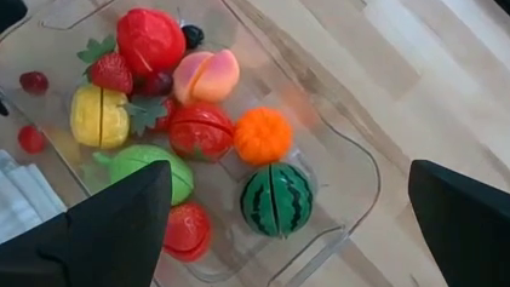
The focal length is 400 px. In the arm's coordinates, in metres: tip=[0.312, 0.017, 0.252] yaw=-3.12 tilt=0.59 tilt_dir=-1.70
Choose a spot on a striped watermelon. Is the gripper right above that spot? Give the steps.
Striped watermelon: at (276, 200)
Spot straight below the gripper: (252, 193)
Offset right in the picture ≈ 0.019 m
Offset up in the picture ≈ -0.005 m
Picture right, in the arm's axes = (cos(yaw), sin(yaw)) = (cos(-3.12), sin(-3.12)) = (-1.000, -0.022)
Picture up, in the arm's axes = (-sin(yaw), cos(yaw)) = (0.022, -1.000)
Move = offset right × picture right + offset up × picture up = 0.019 × (-1.000, -0.022) + (-0.005) × (0.022, -1.000) = (-0.019, 0.005) m
Goal = tip + move = (0.312, 0.017) + (-0.019, 0.005) = (0.293, 0.022) m
Length of the move = √((-0.019)² + 0.005²) = 0.01965 m
Lined up (within 0.02 m)? 0.01965 < 0.02, so yes
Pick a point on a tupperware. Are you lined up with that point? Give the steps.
Tupperware: at (345, 155)
Spot straight below the gripper: (252, 193)
Offset right in the picture ≈ 0.095 m
Offset up in the picture ≈ 0.038 m
Picture right, in the arm's axes = (cos(yaw), sin(yaw)) = (cos(-3.12), sin(-3.12)) = (-1.000, -0.022)
Picture up, in the arm's axes = (-sin(yaw), cos(yaw)) = (0.022, -1.000)
Move = offset right × picture right + offset up × picture up = 0.095 × (-1.000, -0.022) + 0.038 × (0.022, -1.000) = (-0.094, -0.040) m
Goal = tip + move = (0.312, 0.017) + (-0.094, -0.040) = (0.218, -0.023) m
Length of the move = √((-0.094)² + (-0.040)²) = 0.102 m
Lined up (within 0.02 m)? 0.102 ≥ 0.02, so no
